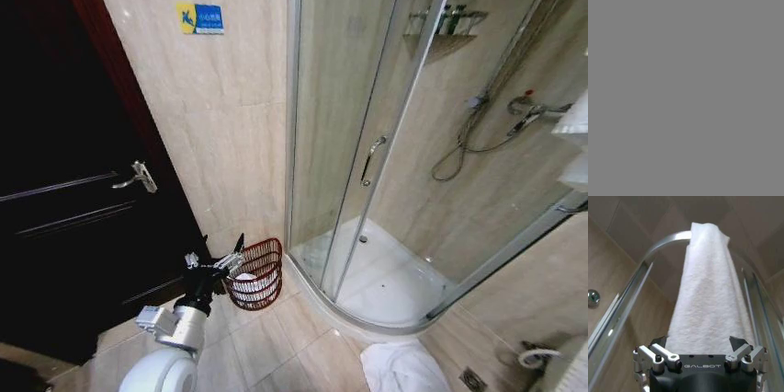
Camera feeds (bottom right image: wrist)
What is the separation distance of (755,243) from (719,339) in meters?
1.01

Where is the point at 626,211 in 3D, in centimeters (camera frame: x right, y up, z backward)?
(-48.1, 50.1, -109.8)

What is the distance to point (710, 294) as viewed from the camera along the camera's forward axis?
0.980ft

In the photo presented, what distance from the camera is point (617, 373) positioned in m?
0.89

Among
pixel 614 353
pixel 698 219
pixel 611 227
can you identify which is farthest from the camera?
pixel 611 227

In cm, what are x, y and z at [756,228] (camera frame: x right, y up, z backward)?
(53.2, 37.2, -97.7)

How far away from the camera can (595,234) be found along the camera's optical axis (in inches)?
44.81

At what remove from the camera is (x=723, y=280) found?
1.129 feet

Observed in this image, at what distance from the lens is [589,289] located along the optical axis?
0.94 meters

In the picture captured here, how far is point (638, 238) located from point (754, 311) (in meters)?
1.04

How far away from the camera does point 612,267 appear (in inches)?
44.94

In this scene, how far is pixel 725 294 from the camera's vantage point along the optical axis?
1.003ft

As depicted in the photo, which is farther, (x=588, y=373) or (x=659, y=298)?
(x=659, y=298)

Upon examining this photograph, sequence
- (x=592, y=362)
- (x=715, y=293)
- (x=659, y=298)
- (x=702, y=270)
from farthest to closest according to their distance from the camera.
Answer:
(x=659, y=298), (x=592, y=362), (x=702, y=270), (x=715, y=293)

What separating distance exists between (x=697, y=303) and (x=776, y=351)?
396mm

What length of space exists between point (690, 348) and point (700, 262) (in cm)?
22.9

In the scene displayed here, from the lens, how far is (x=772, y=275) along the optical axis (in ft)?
3.70

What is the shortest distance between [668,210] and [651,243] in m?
0.28

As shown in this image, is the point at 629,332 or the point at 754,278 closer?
the point at 754,278

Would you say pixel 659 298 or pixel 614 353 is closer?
pixel 614 353

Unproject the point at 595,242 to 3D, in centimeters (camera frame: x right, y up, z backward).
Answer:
(-74.1, 31.8, -111.7)

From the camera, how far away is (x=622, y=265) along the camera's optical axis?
121.4 cm

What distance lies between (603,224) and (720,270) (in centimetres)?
120.5
